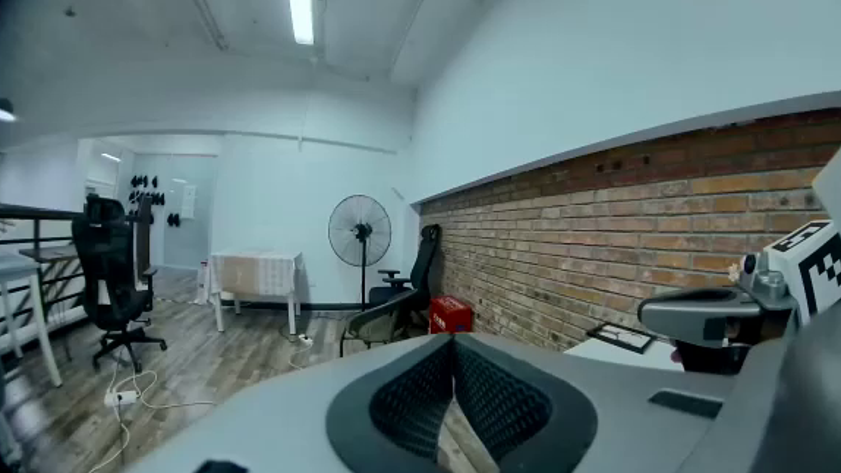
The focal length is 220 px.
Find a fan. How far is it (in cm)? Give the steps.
Position in the image: (361, 227)
Edge pixels: (341, 260), (390, 235)
Span in pixels = sqrt((390 - 341)^2 + (260 - 235)^2) = 55 px
True span: about 60.1 cm
Distance from the camera = focal length * true span / span in pixels = 220 * 60.1 / 55 = 240.4 cm
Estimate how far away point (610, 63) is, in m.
0.576
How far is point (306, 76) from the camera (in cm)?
228.3
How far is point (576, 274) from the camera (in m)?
0.853
